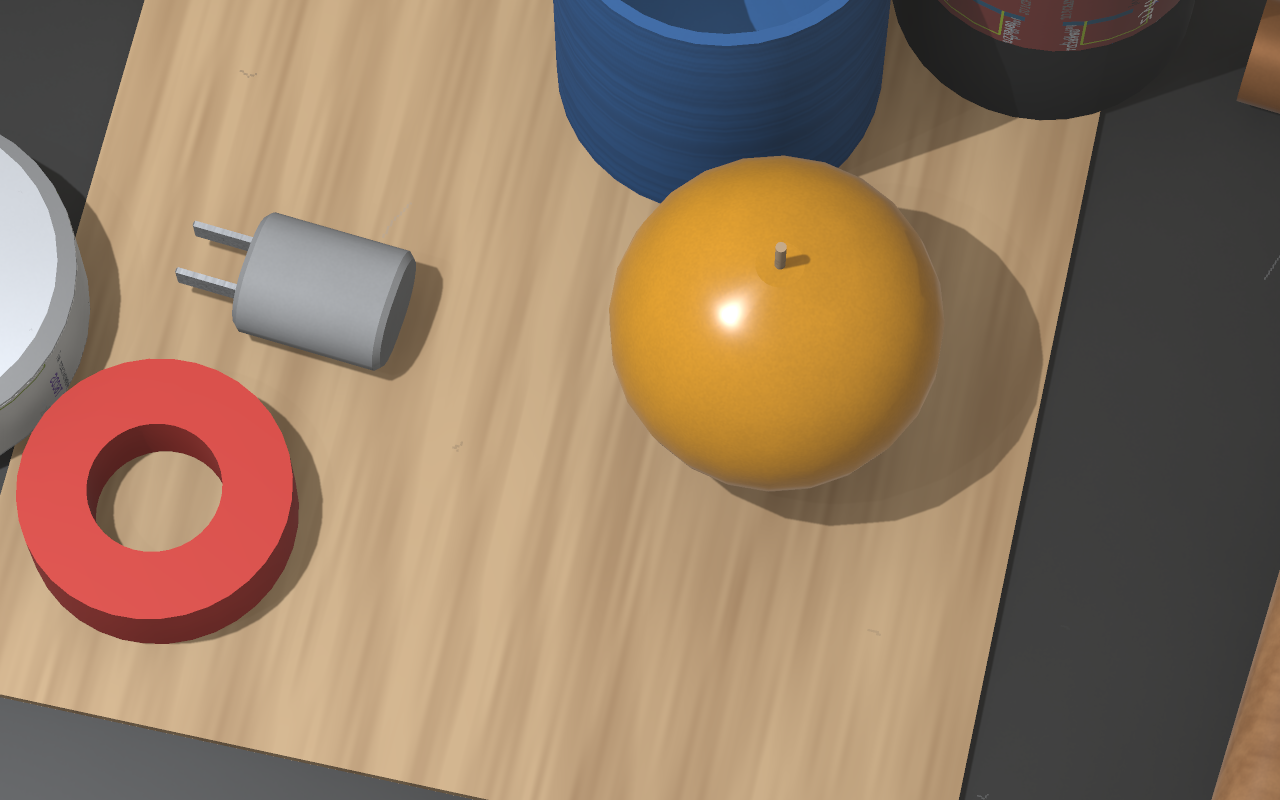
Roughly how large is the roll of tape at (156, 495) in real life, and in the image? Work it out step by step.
Actual size ≈ 6.8 cm
Opposite edges: (113, 366), (203, 635)
Size in pixels = √((203 − 113)² + (635 − 366)²) = 284 px
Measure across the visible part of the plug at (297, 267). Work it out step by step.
Actual size ≈ 3.0 cm
Opposite edges: (276, 342), (310, 223)
Size in pixels = √((310 − 276)² + (342 − 223)²) = 124 px
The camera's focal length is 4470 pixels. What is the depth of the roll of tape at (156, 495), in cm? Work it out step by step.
Depth = focal length × actual size / size in pixels = 4470 × 6.8 / 284 = 107.0 cm
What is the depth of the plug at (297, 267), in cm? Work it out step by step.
Depth = focal length × actual size / size in pixels = 4470 × 3.0 / 124 = 108.1 cm
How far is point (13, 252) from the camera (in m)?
1.05
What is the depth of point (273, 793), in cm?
104.6
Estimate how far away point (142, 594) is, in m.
1.04
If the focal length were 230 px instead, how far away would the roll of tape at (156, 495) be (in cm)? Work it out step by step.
Depth = focal length × actual size / size in pixels = 230 × 6.8 / 284 = 5.5 cm
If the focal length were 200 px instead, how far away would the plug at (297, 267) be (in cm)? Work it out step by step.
Depth = focal length × actual size / size in pixels = 200 × 3.0 / 124 = 4.8 cm
